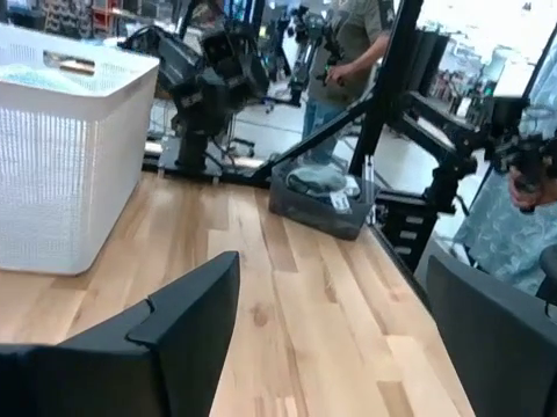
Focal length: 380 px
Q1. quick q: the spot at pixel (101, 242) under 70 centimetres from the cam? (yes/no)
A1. yes

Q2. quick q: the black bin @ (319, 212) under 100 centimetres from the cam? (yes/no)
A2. yes

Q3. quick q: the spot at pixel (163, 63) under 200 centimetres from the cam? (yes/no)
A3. yes

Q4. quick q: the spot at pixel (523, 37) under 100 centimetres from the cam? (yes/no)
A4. no

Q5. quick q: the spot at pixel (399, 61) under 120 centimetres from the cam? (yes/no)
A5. yes

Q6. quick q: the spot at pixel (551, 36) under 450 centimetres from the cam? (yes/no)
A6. yes

